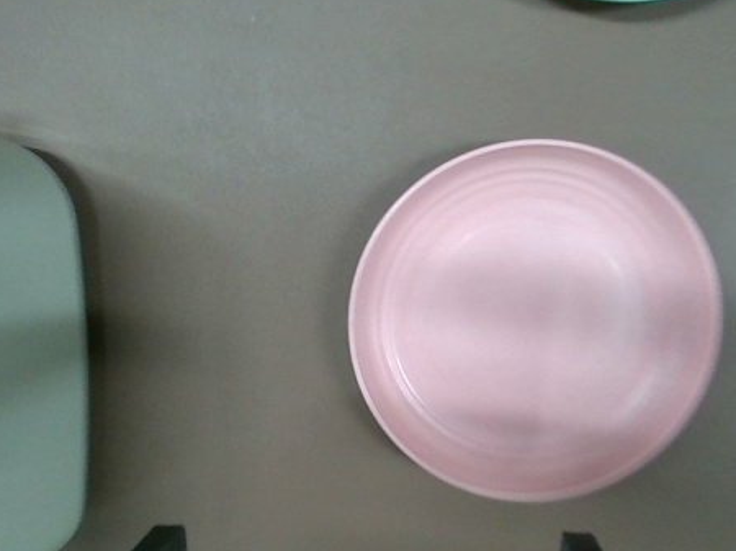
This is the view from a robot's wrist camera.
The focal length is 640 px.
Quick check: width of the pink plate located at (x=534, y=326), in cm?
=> 20.1 cm
